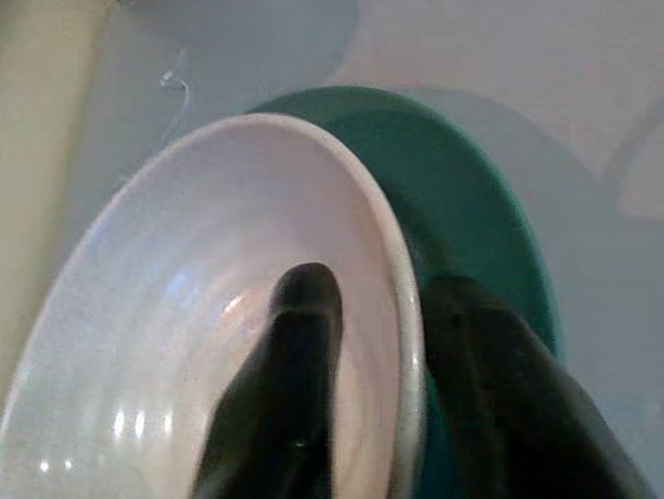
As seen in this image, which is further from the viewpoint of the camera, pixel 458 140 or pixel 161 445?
pixel 161 445

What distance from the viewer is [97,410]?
0.179 m

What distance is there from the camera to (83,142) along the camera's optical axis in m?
0.468

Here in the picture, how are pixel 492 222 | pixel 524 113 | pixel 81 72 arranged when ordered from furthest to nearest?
1. pixel 81 72
2. pixel 524 113
3. pixel 492 222

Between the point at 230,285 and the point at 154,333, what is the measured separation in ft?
0.120

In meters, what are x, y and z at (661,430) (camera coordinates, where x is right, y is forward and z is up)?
(0.077, 0.110, -0.042)

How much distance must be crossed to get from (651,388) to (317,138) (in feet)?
0.329

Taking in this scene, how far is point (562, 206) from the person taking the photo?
141 mm

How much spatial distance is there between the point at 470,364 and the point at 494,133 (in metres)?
0.118

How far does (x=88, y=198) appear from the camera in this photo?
40.7 centimetres

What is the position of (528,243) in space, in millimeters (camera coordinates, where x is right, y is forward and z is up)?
(50, 120, 2)

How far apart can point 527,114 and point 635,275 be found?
0.066m

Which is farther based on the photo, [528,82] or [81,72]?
[81,72]

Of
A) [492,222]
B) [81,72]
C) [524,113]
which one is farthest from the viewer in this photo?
[81,72]

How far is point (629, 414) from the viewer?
0.115m

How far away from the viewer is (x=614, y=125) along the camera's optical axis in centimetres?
14.1

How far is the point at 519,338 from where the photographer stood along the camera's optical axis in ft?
0.229

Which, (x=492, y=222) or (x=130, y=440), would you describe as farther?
(x=130, y=440)

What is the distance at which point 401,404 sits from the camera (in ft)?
0.243

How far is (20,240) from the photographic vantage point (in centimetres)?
43.1

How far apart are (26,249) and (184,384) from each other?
0.334 m

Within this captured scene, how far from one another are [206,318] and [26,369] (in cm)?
6.5

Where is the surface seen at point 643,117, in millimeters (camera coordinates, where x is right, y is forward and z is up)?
(91, 137, 38)
